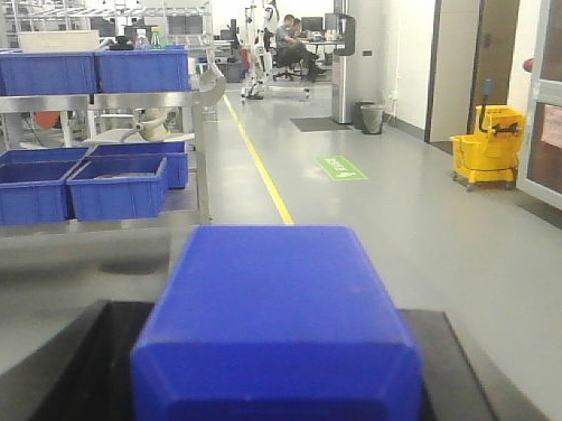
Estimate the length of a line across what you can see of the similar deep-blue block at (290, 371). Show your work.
Physical size ≈ 4.2 cm
Endpoints: (132, 371), (421, 371)
Size in pixels = 421 − 132 = 289 px
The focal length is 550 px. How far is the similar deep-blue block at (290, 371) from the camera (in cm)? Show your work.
Depth = focal length × physical size / size in pixels = 550 × 4.2 / 289 = 8.0 cm
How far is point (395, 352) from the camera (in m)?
0.079
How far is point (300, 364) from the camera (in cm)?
7.8
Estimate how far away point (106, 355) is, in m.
0.096
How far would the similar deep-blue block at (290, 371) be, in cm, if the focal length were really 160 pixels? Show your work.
Depth = focal length × physical size / size in pixels = 160 × 4.2 / 289 = 2.3 cm
